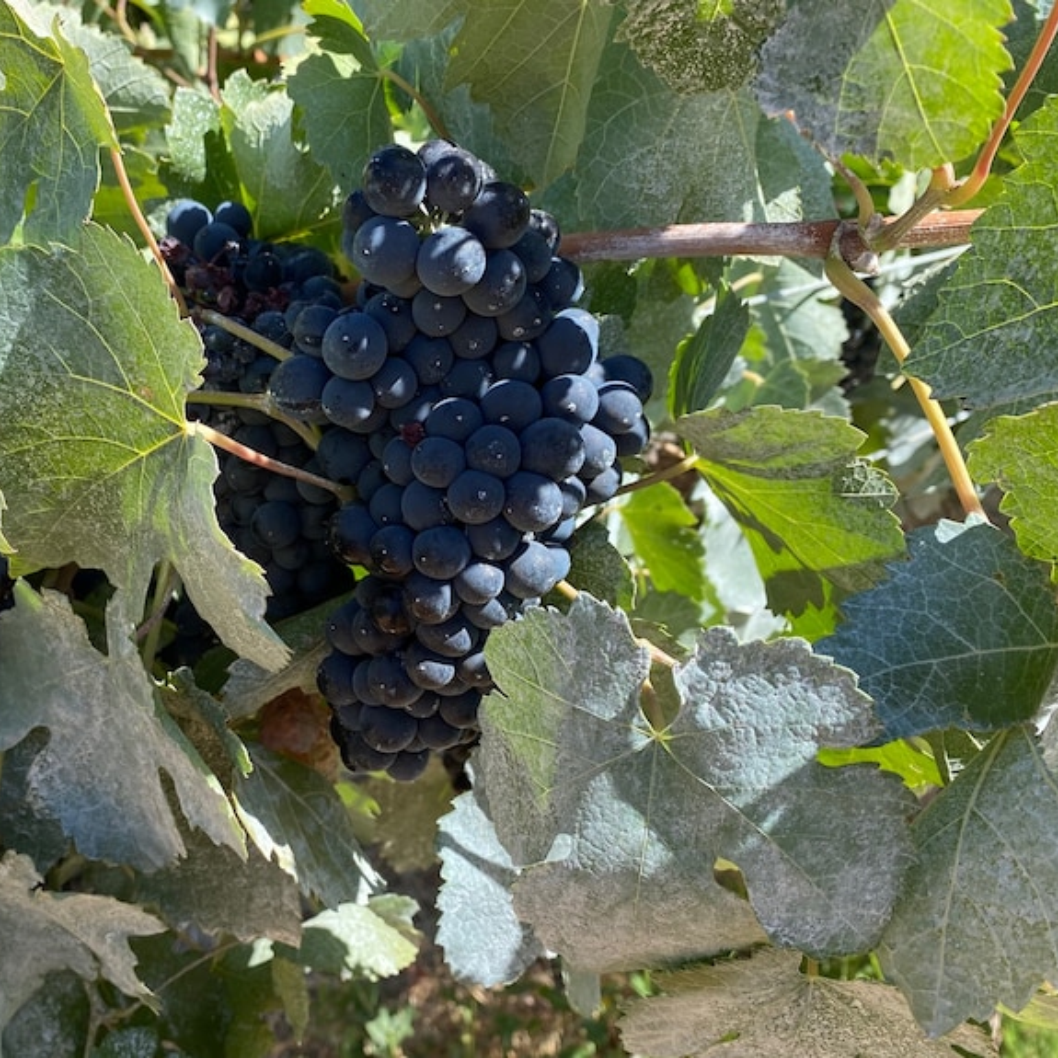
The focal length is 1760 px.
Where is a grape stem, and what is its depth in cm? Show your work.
Pixel: (759, 240)
Edge pixels: (560, 251), (965, 232)
Apparent size = √((965 - 560)² + (251 - 232)²) = 405 px
Actual size ≈ 10.4 cm
Distance from the camera = focal length · actual size / apparent size = 1760 · 10.4 / 405 = 45.2 cm
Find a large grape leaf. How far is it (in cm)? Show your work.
Pixel: (103, 425)
Edge pixels: (15, 253), (265, 665)
Apparent size = √((265 - 15)² + (665 - 253)²) = 482 px
Actual size ≈ 11.6 cm
Distance from the camera = focal length · actual size / apparent size = 1760 · 11.6 / 482 = 42.4 cm
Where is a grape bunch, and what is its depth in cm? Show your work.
Pixel: (451, 438)
Edge pixels: (413, 775), (473, 157)
Apparent size = √((473 - 413)² + (775 - 157)²) = 621 px
Actual size ≈ 15.1 cm
Distance from the camera = focal length · actual size / apparent size = 1760 · 15.1 / 621 = 42.8 cm
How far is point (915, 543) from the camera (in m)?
0.43
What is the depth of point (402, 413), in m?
0.43
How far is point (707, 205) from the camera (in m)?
0.48
